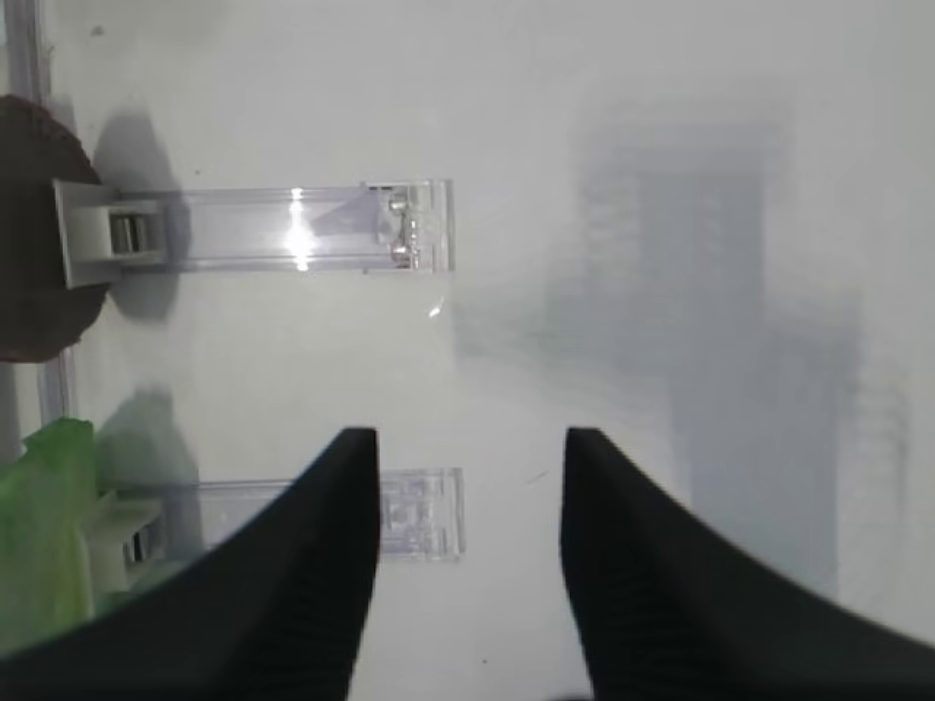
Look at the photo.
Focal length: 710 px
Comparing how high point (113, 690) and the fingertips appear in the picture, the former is lower.
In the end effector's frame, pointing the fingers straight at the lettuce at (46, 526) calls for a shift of 146 mm to the left and 87 mm down.
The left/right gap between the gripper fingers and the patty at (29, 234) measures 146 mm to the left.
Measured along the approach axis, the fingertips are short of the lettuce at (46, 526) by 102 mm.
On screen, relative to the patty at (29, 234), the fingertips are lower.
